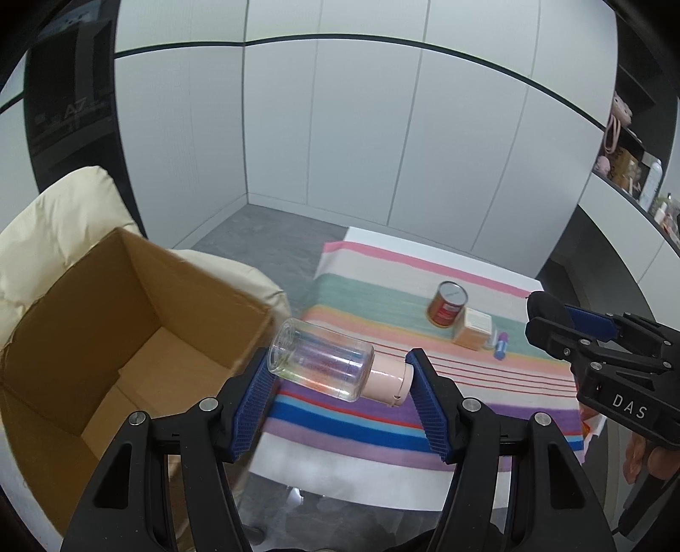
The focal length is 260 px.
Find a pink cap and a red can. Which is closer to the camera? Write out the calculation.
Pink cap: at (386, 379), depth ~ 9.8 cm
Red can: at (446, 305), depth ~ 39.6 cm
Depths: 9.8 < 39.6
Closer: pink cap
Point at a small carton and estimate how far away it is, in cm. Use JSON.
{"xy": [474, 329], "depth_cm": 36.7}
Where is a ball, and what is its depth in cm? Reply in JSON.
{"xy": [546, 304], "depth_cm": 14.4}
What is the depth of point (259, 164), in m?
1.354
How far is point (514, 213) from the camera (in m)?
1.018
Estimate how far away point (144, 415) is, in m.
0.059
